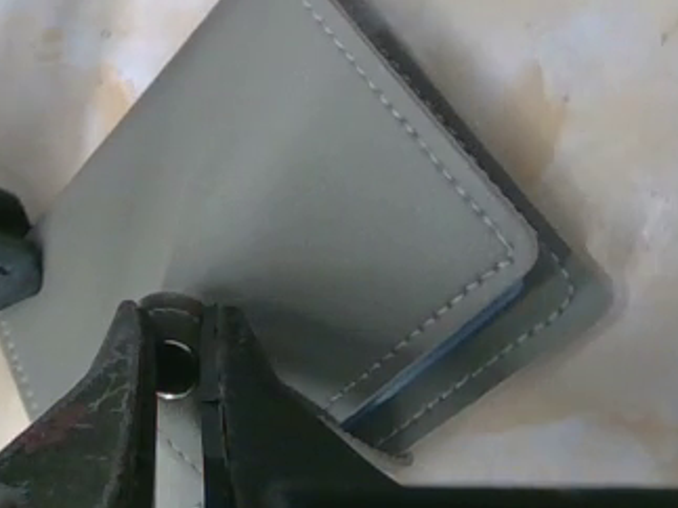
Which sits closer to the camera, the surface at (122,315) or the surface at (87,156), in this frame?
The surface at (122,315) is in front.
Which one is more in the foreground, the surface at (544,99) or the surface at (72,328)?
Pretty sure it's the surface at (544,99).
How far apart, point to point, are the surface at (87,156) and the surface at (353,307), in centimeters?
Looks like 7.9 cm.
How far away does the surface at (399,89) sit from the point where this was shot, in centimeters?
About 14.1 cm.
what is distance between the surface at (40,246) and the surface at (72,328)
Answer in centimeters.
2.0 cm or so.
